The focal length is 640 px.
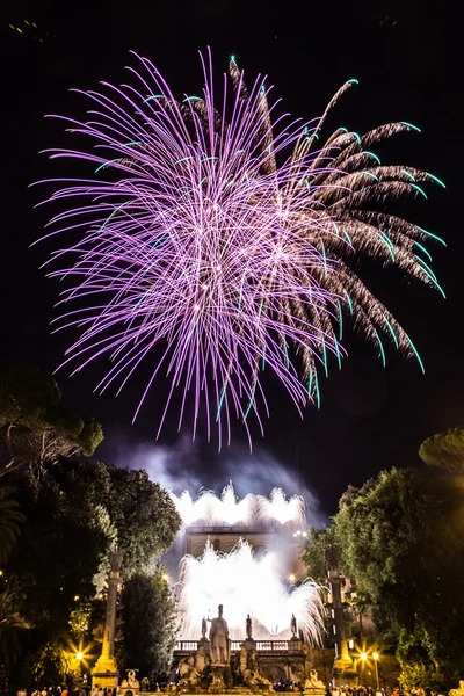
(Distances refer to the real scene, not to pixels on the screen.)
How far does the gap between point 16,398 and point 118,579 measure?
12.6 m

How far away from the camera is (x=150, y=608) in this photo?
129 ft

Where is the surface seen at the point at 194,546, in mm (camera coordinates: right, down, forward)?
(-4588, 24212, 77312)

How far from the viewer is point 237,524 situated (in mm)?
79625

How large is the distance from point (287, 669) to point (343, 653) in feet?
35.5

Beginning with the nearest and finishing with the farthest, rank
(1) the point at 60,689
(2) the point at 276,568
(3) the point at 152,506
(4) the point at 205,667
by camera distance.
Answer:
(1) the point at 60,689 → (4) the point at 205,667 → (3) the point at 152,506 → (2) the point at 276,568

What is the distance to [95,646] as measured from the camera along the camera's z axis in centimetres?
3762

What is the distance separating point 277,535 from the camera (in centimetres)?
7781

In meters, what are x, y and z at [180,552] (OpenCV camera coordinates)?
(-6.30, 24.98, 77.50)

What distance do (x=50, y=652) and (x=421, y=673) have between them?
754 inches

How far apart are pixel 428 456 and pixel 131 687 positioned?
69.2ft

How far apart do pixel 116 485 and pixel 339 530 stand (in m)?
15.1

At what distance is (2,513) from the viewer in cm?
2956

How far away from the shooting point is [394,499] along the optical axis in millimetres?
38125

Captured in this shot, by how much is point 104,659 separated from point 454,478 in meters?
22.4

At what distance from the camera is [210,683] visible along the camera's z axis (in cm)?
3350

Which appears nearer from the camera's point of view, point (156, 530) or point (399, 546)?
point (399, 546)

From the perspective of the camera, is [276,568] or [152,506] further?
[276,568]

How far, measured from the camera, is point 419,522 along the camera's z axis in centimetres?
3594

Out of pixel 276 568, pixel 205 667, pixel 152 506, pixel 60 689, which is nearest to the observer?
pixel 60 689

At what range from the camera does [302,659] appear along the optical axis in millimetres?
43656

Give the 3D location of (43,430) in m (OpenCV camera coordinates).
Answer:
(-9.81, 4.32, 33.06)
